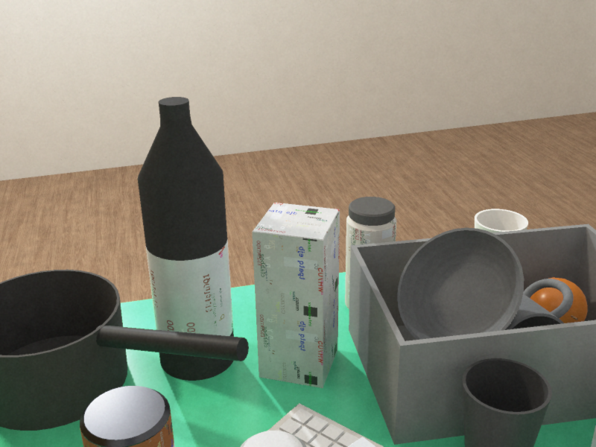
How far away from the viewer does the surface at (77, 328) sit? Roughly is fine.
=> Approximately 862 millimeters.
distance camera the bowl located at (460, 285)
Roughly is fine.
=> Approximately 760 millimeters.
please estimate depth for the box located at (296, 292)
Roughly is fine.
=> Approximately 730 millimeters.
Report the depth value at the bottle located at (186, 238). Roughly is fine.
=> Approximately 713 millimeters.
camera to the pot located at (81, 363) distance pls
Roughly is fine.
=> Approximately 712 millimeters.
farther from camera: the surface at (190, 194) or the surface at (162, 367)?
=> The surface at (162, 367).
